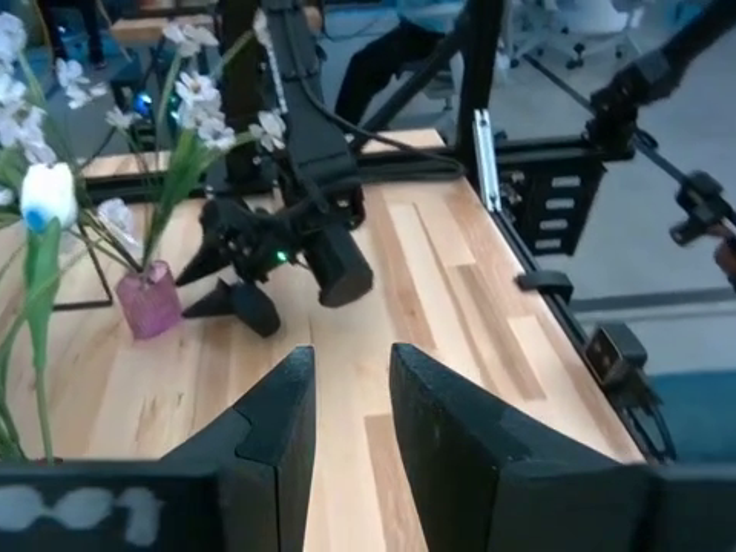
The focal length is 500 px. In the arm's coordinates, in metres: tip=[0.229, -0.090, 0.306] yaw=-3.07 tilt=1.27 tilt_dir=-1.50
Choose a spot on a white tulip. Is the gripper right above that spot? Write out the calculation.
White tulip: pixel (48, 201)
Going straight down, the gripper lands: below the image
Error right in the image ≈ -0.185 m
Error up in the image ≈ 0.215 m
Image right, in the arm's axes = (cos(yaw), sin(yaw)) = (cos(-3.07), sin(-3.07)) = (-0.997, -0.072)
Image up, in the arm's axes = (-sin(yaw), cos(yaw)) = (0.072, -0.997)
Move = error right * image right + error up * image up = -0.185 * (-0.997, -0.072) + 0.215 * (0.072, -0.997) = (0.200, -0.201) m
New position = tip + move = (0.229, -0.090) + (0.200, -0.201) = (0.429, -0.291) m
Length of the move = sqrt(0.200^2 + (-0.201)^2) = 0.284 m
Lined up (within 0.02 m)? 0.284 >= 0.02, so no
